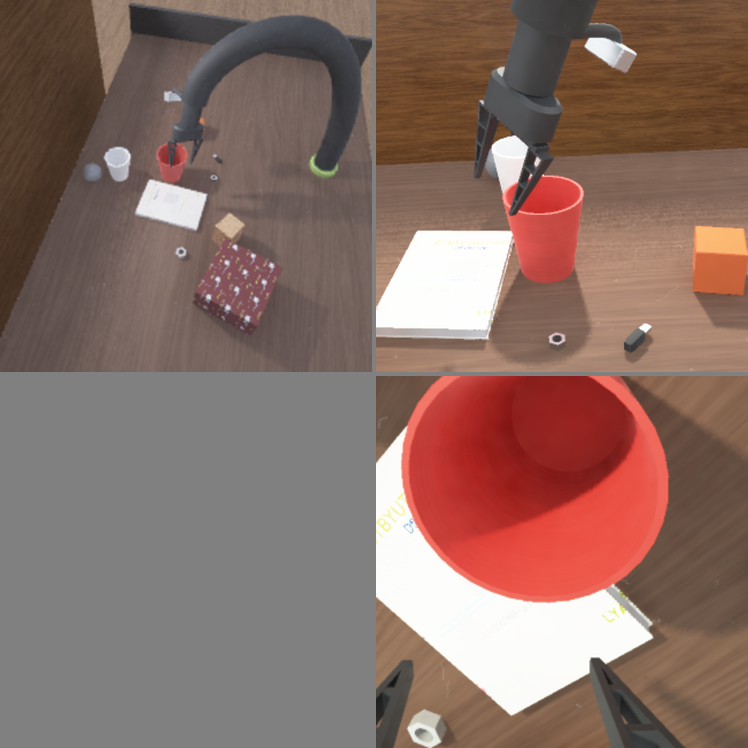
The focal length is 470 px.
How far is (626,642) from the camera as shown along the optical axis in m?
0.298

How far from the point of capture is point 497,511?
0.213m

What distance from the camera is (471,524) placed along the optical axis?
19.6 centimetres

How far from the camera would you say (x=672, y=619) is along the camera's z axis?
0.986ft

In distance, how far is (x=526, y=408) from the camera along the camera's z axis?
241 mm
